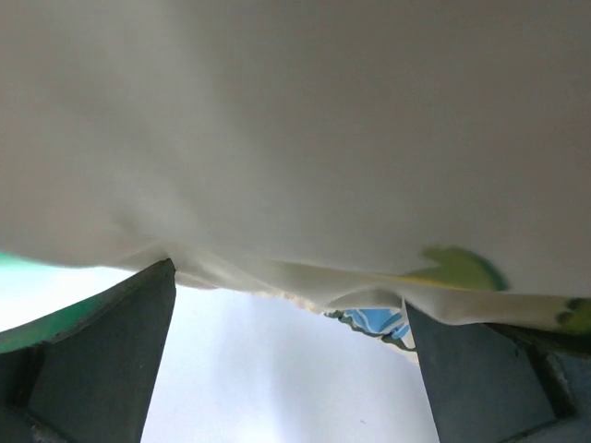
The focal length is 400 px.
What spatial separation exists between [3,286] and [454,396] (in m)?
0.265

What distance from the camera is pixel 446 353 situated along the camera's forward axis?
10.7 centimetres

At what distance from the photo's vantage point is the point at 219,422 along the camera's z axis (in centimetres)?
22.2

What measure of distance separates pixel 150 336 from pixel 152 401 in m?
0.125

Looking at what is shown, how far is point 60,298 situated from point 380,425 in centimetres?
21.0

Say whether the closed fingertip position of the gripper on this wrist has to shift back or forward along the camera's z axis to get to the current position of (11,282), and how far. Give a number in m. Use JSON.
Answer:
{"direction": "forward", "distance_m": 0.098}

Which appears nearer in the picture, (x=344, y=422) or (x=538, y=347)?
(x=538, y=347)

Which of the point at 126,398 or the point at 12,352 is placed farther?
the point at 126,398

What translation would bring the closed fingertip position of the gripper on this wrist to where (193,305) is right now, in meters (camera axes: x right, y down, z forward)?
(-0.063, 0.037, 0.108)

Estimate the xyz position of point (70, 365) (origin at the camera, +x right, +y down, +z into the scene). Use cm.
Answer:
(-4.5, 2.9, 7.9)

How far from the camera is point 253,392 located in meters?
0.233

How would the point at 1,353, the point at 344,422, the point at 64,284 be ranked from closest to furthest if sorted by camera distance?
the point at 1,353, the point at 344,422, the point at 64,284

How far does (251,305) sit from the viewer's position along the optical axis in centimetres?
26.3

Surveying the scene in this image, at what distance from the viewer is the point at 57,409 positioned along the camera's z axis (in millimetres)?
75

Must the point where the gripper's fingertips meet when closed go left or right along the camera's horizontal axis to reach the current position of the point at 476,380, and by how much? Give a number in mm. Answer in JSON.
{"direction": "right", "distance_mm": 44}

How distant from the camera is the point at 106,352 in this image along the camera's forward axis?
0.309ft

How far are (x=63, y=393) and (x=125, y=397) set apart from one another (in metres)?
0.031

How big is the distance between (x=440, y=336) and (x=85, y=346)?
3.49 inches

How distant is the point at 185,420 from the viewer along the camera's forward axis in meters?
0.220

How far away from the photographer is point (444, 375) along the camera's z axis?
109mm

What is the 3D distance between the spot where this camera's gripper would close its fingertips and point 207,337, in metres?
0.123

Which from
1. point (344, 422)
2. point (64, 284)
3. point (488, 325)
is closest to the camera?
point (488, 325)

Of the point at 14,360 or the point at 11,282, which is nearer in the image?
the point at 14,360

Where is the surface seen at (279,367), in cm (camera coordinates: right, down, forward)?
(-1.0, 8.9, 24.3)

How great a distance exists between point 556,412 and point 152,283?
107mm

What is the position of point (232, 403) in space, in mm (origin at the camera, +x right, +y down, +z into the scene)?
(-36, 105, 228)

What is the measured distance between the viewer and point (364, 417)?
0.234 m
